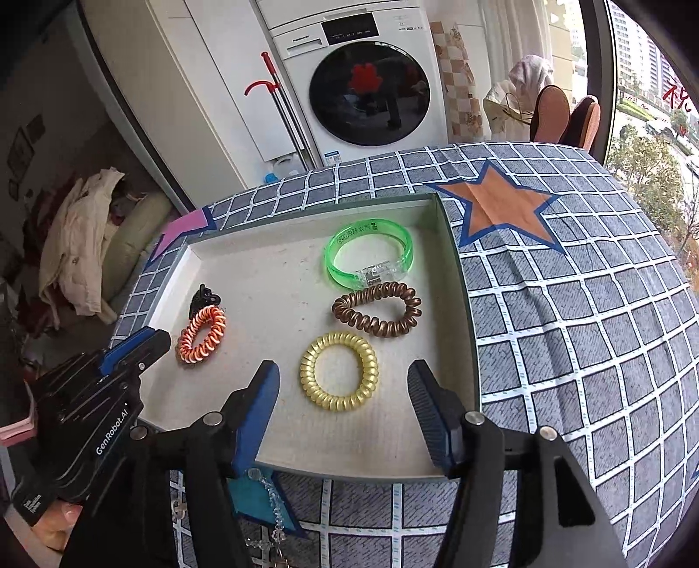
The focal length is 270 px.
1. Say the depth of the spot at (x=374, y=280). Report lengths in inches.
Estimated at 7.7 inches.
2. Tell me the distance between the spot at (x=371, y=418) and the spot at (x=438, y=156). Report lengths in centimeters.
Around 31.5 centimeters, point to point.
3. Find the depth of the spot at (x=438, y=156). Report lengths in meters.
0.299 meters or so.
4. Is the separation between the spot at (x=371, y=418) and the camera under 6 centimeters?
no
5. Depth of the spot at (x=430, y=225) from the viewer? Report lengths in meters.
Somewhere near 0.222 meters.
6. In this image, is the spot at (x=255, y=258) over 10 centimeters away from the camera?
yes
